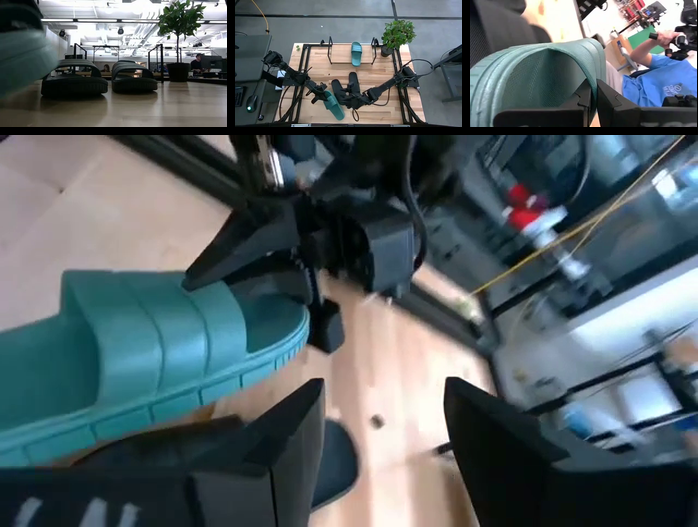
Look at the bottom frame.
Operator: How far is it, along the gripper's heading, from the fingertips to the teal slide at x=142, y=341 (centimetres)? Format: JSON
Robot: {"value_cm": 4.6}
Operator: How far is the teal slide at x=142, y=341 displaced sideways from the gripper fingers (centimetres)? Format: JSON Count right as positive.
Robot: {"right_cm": -10.3}
